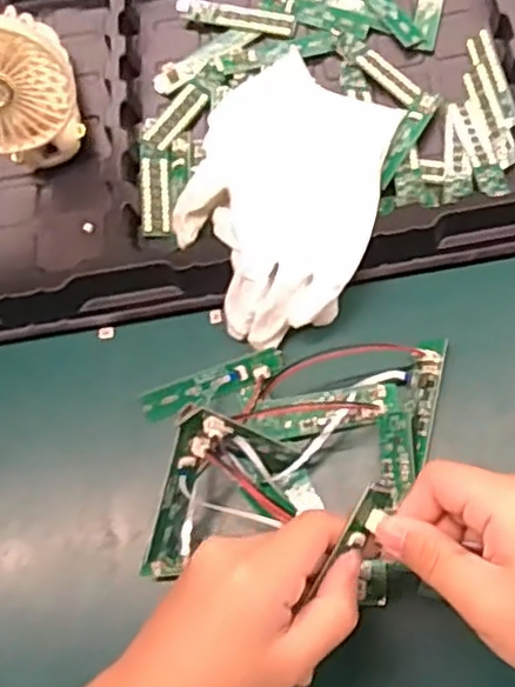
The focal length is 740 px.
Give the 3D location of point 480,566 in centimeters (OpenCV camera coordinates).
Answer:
(8.4, 8.3, 27.1)

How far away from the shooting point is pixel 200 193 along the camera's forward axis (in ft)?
1.501

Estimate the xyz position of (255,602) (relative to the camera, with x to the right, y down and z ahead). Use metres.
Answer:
(0.002, 0.093, 0.279)

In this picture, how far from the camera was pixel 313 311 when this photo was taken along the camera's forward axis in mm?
425

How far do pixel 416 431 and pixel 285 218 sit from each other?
0.472ft

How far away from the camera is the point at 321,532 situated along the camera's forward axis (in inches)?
11.82

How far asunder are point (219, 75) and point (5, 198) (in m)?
0.163

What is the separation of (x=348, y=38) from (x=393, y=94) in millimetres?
58

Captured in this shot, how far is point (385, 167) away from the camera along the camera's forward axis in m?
0.450

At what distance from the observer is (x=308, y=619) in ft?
0.951

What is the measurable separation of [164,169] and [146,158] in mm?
13

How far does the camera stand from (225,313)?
452mm

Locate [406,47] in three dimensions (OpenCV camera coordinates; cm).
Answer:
(10.4, -20.7, 49.4)

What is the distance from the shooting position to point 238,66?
511 millimetres

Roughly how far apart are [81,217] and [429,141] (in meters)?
0.229

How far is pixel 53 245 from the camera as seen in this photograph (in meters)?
0.500

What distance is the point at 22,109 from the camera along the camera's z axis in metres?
0.478

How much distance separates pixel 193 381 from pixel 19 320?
114mm
